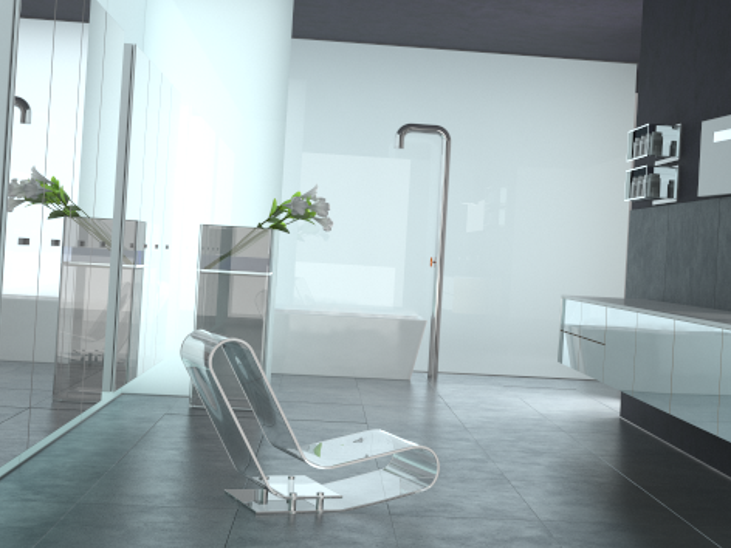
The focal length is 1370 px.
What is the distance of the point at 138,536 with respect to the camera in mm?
6277

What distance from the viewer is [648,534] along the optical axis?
6.82m

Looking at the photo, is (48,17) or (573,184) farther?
(573,184)

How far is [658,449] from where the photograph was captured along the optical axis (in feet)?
33.2

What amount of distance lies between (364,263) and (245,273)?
4.76m

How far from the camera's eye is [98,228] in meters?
7.83

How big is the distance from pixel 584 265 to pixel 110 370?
8339mm

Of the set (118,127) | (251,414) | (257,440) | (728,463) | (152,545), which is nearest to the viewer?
(152,545)

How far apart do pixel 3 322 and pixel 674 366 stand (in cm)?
370

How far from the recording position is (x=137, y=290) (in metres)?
9.62

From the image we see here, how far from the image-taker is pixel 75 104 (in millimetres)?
6894

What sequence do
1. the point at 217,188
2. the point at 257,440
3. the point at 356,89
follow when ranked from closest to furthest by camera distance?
1. the point at 257,440
2. the point at 217,188
3. the point at 356,89

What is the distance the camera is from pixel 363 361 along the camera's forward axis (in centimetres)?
1479

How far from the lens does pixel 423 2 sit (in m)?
13.2

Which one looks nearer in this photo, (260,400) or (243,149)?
(260,400)

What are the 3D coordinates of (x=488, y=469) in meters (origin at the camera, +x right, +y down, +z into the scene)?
(0.78, 1.24, 8.73)

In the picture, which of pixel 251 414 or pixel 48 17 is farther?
pixel 251 414

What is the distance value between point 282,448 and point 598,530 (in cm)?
170

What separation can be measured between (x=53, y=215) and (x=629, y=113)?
10660 millimetres

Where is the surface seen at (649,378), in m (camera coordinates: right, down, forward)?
(1.69, 0.62, 8.11)

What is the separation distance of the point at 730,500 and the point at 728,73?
308 cm

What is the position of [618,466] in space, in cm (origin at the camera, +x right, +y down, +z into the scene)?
(170, 129, 913)

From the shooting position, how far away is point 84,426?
32.4 feet
